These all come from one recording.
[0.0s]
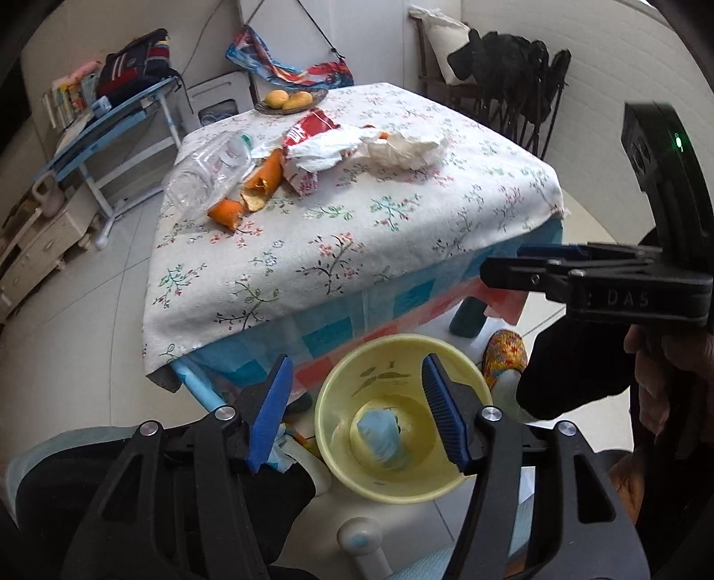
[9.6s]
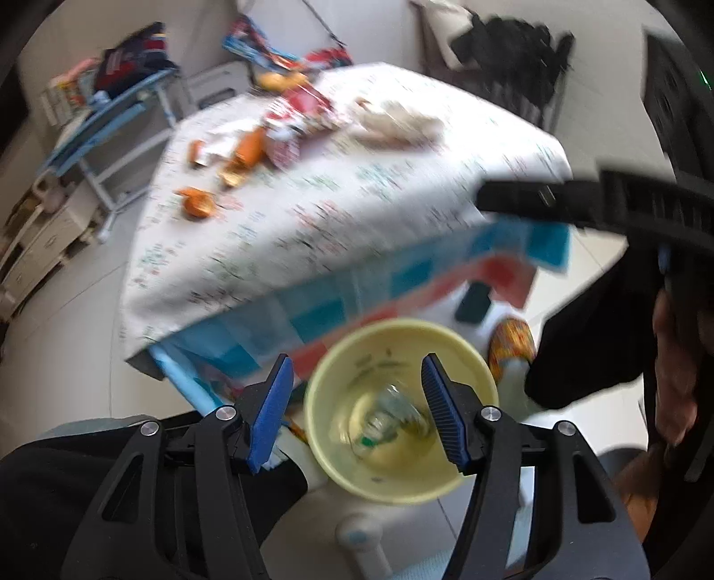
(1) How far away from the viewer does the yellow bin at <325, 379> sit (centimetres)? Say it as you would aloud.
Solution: Thirty-one centimetres.
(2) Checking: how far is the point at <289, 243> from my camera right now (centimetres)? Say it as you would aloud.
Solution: Nineteen centimetres.
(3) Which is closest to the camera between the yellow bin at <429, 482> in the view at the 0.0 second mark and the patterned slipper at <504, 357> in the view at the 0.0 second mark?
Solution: The yellow bin.
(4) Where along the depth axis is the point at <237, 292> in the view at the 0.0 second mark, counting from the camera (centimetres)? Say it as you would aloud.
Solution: Twenty centimetres.
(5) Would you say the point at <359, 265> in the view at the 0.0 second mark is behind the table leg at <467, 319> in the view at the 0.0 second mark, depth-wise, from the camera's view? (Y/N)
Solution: N.
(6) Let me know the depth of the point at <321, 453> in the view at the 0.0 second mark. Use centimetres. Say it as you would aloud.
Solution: Twenty-seven centimetres.
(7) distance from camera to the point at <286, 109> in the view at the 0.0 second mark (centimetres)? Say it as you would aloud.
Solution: Forty-two centimetres.
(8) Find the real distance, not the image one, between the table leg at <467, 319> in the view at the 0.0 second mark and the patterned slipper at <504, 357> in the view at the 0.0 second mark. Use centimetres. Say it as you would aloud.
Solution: Twelve centimetres.
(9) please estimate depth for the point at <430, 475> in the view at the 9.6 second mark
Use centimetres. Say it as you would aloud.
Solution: Twenty-seven centimetres.
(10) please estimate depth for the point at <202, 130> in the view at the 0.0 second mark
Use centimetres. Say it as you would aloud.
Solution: Forty-four centimetres.
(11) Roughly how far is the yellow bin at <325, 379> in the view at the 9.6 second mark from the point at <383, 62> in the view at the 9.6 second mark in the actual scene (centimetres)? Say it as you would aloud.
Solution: One hundred fifty-two centimetres.
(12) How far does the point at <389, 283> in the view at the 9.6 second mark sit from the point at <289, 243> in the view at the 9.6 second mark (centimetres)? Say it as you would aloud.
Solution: Thirteen centimetres.
